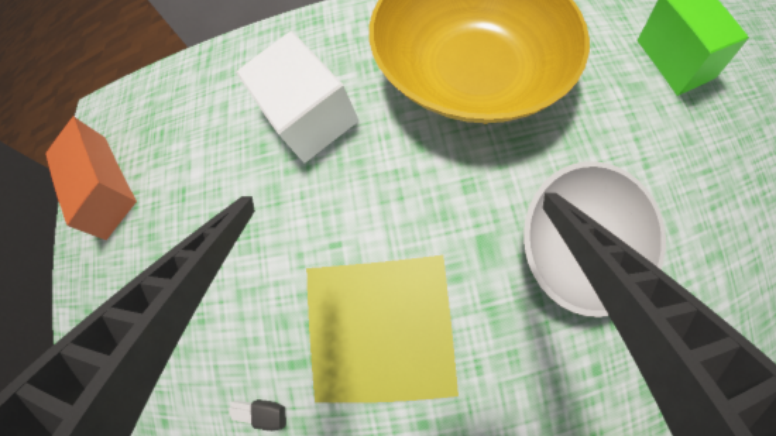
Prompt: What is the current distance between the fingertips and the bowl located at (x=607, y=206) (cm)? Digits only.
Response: 14.3

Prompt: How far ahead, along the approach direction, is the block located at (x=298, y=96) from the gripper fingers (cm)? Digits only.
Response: 9.9

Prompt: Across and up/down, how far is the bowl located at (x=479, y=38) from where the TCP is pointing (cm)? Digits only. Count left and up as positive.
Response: -5.8, 4.9

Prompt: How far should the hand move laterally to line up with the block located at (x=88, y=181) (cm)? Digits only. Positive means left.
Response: 22.2

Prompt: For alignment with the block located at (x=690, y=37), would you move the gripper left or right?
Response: right

